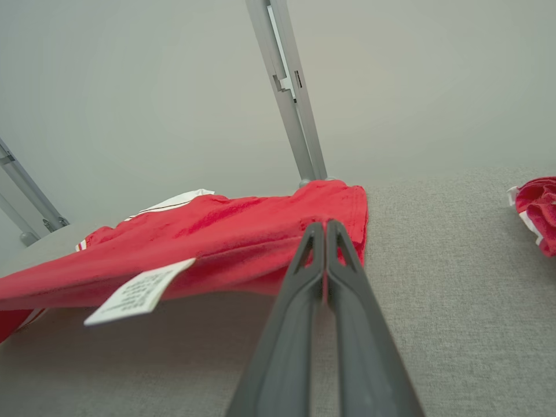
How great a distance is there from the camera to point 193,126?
78.1cm

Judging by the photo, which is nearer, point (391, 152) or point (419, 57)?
point (419, 57)

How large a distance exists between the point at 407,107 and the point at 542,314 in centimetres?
51.1

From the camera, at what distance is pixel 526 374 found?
145mm

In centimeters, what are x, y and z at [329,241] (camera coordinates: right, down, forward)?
(1.7, 1.0, 8.9)

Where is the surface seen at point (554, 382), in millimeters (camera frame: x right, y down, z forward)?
(155, 99, 136)

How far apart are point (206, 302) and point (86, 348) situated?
119 mm

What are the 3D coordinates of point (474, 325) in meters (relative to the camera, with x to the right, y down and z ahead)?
(0.134, 0.080, 0.177)

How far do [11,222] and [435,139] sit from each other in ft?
4.485

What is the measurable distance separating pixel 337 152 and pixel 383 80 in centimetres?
19.0

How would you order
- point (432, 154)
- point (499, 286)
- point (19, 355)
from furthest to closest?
point (432, 154) > point (19, 355) > point (499, 286)

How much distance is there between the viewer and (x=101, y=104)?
0.832 metres

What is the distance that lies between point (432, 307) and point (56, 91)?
1.060 meters

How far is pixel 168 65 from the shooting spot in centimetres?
70.7

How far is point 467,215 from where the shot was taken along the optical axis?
0.268 metres

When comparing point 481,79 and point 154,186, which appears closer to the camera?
point 481,79

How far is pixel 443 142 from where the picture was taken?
1.933 feet

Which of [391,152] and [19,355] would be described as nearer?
[19,355]

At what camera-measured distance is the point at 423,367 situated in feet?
0.552

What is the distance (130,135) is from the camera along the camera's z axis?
86.3 centimetres

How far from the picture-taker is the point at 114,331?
0.291 m

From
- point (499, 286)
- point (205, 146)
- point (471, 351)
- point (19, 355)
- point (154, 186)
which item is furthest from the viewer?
point (154, 186)

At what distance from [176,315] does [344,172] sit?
21.21 inches
